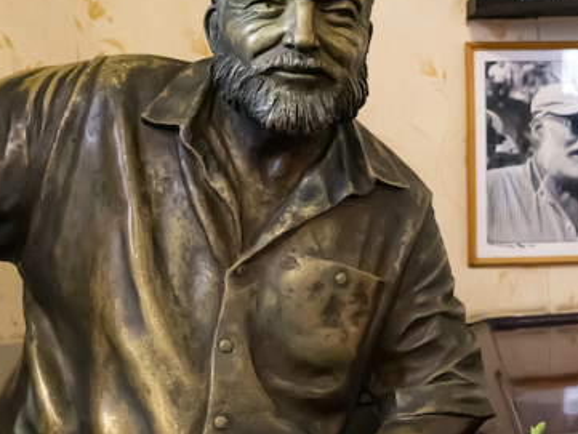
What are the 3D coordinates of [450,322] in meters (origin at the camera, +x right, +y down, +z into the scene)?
(0.27, 0.17, 1.29)

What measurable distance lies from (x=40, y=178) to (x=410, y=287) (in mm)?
570

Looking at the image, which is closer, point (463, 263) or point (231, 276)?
point (231, 276)

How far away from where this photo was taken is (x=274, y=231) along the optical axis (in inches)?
46.3

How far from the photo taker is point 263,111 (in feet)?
3.79

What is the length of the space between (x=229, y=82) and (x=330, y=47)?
154mm

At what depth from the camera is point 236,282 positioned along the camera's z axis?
1160mm

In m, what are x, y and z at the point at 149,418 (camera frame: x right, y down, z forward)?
(-0.18, 0.28, 1.14)

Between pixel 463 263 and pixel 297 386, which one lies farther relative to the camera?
pixel 463 263

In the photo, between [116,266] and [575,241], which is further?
[575,241]

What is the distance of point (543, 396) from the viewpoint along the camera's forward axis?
156 centimetres

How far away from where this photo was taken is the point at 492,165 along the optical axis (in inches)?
90.4

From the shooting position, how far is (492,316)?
234 centimetres

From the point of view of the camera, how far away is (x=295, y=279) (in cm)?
117

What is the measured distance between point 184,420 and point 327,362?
211mm

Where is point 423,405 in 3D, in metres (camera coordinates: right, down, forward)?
(0.21, 0.29, 1.23)

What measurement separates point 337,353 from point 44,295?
0.44m

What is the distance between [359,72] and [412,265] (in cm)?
32

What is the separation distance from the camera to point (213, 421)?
112 cm

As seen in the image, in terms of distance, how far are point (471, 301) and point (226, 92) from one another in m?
1.38

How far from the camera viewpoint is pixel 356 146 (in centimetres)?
128
